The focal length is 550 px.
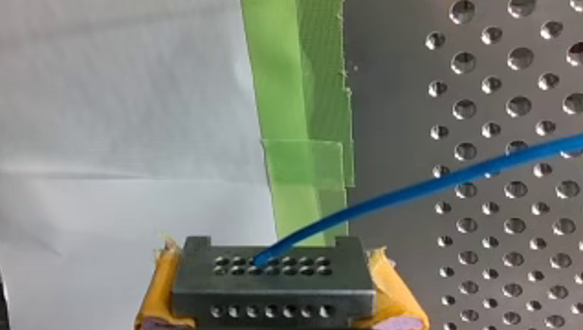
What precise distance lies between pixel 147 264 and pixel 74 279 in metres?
0.080

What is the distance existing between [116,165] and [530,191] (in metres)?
0.218

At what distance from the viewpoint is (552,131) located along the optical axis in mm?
230

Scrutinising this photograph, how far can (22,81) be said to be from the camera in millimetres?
309

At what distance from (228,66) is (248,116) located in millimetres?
25

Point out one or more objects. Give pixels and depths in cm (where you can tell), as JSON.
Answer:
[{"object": "thin blue cable", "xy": [466, 176]}, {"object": "white sheet", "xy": [55, 96], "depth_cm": 30.6}]

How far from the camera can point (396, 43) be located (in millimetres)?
225

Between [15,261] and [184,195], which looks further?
[15,261]

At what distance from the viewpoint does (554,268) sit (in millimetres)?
266

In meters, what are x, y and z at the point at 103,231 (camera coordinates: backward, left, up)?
(-0.355, 0.123, -0.044)

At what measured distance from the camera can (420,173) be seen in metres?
0.255

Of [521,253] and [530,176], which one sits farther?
[521,253]

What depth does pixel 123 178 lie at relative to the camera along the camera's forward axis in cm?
32.1

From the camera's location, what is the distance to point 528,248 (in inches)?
10.37

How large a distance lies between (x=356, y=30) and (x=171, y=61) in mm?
90

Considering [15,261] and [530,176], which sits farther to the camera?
[15,261]

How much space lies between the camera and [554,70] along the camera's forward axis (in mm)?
216

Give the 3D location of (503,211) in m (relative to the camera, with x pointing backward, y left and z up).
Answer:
(-0.256, -0.096, -0.021)
